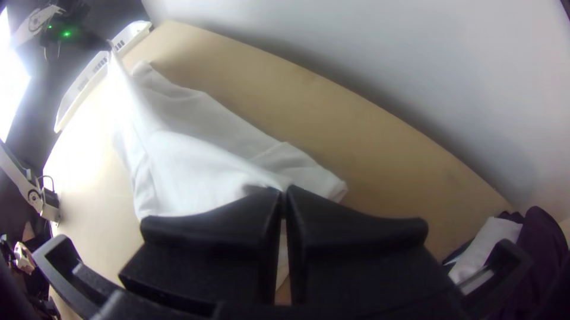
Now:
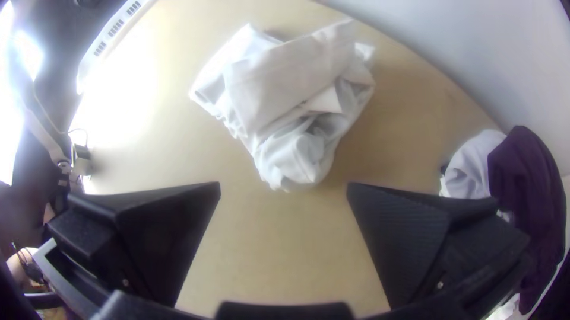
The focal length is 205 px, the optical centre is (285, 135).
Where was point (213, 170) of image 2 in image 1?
hidden
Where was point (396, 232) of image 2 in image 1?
on the gripper
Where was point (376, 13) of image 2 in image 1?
[364, 72]
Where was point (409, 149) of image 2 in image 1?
hidden
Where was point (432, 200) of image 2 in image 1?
on the gripper
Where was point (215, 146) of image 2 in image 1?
hidden
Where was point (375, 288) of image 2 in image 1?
out of view
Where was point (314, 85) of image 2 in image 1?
hidden
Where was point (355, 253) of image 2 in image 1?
out of view
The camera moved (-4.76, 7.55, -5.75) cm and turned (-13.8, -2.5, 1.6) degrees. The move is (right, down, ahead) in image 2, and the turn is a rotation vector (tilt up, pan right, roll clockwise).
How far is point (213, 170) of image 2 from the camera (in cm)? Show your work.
In image 1: hidden, so can't triangulate
Estimated depth ≈ 31.4 cm
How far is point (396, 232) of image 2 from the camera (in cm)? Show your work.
In image 1: it moves with the camera, so can't triangulate
Estimated depth ≈ 6.2 cm
